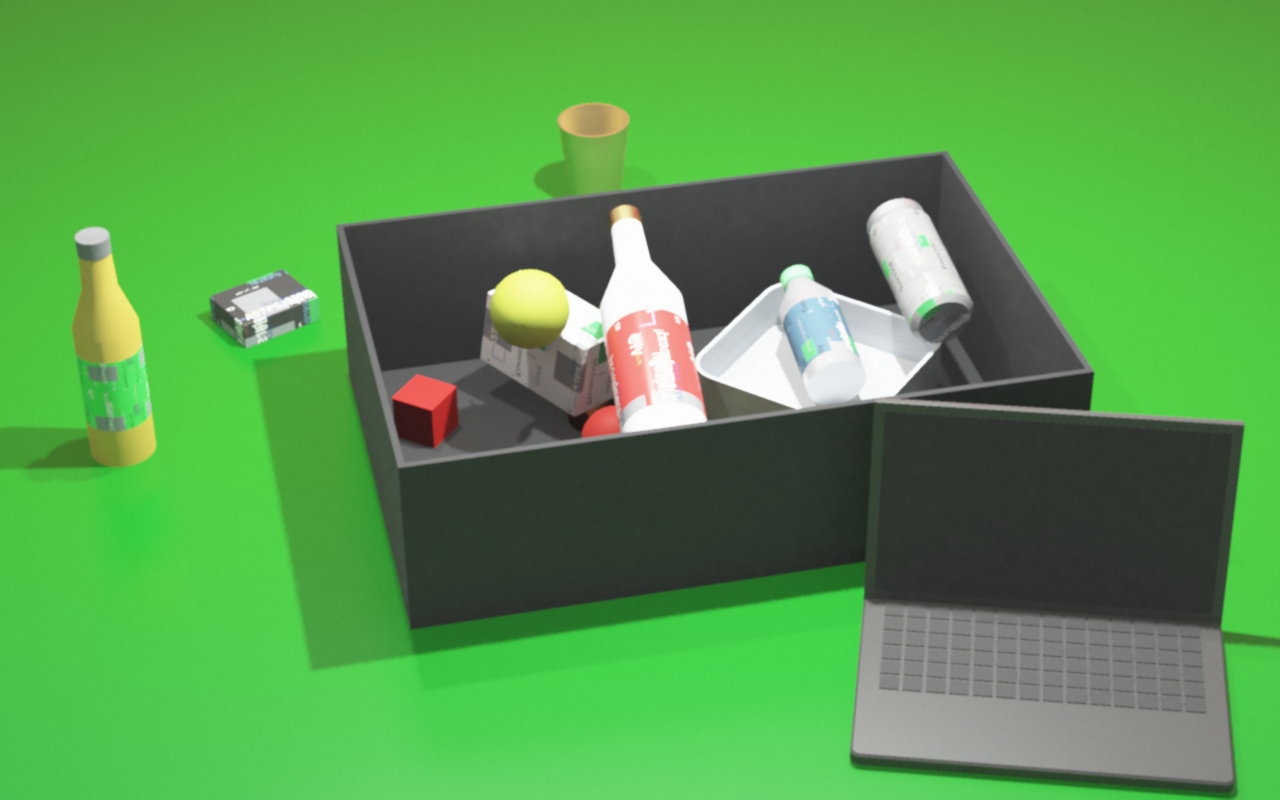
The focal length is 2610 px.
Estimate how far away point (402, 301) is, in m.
2.501
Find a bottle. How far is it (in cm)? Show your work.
Position in the image: (110, 359)
Edges: (75, 351), (141, 342)
Size in the image = √((141 − 75)² + (351 − 342)²) = 67 px
Real size ≈ 5.9 cm
Distance from the camera = focal length × real size / size in the image = 2610 × 5.9 / 67 = 229.8 cm
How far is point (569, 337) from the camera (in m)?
2.397
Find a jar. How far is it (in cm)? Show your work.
Position in the image: (919, 271)
Edges: (889, 285), (948, 256)
Size in the image = √((948 − 889)² + (285 − 256)²) = 66 px
Real size ≈ 6.1 cm
Distance from the camera = focal length × real size / size in the image = 2610 × 6.1 / 66 = 241.2 cm
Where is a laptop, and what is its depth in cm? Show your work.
Position in the image: (1047, 595)
Edges: (1041, 778), (1064, 410)
Size in the image = √((1064 − 1041)² + (778 − 410)²) = 369 px
Real size ≈ 30.5 cm
Distance from the camera = focal length × real size / size in the image = 2610 × 30.5 / 369 = 215.7 cm
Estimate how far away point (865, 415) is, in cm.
220.0
